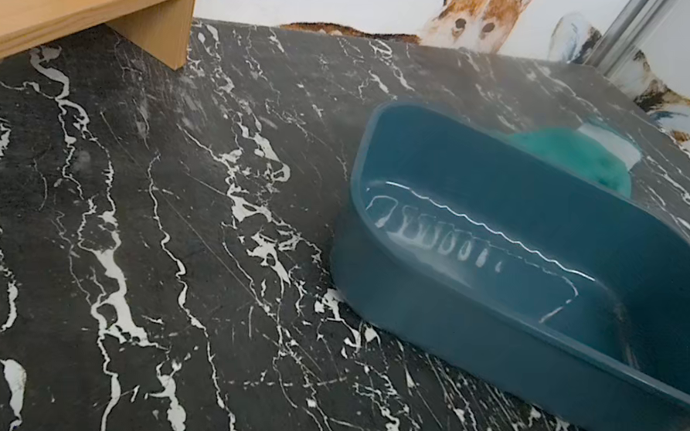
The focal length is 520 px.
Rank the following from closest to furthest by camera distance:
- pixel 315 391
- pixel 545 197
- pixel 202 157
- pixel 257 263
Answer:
1. pixel 315 391
2. pixel 257 263
3. pixel 202 157
4. pixel 545 197

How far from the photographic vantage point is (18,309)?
0.758 feet

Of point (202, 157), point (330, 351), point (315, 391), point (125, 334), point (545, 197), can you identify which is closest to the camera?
point (125, 334)

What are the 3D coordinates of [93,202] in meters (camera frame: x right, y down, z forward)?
(-0.153, -0.007, 0.295)

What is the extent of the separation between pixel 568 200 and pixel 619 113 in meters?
0.382

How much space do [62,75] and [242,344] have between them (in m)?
0.241

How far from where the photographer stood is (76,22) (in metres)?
0.297

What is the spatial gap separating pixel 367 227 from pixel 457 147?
0.142m

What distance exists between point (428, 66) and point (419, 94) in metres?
0.066

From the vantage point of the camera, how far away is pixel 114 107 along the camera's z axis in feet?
1.181

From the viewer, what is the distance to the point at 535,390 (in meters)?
0.309

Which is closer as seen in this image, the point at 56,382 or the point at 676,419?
the point at 56,382

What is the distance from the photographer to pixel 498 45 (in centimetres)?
74.6

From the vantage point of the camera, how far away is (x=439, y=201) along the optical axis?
420 mm

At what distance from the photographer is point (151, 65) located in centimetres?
41.3

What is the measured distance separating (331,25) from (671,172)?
1.341 ft

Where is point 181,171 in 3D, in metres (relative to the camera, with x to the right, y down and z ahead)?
(-0.113, -0.028, 0.343)

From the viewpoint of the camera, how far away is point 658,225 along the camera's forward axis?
1.316 ft

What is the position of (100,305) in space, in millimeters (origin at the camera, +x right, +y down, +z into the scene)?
(-128, 44, 251)

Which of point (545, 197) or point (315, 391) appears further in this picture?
point (545, 197)

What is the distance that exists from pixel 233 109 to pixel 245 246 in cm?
13.9

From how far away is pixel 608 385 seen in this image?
291mm

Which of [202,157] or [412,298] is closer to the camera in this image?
[412,298]
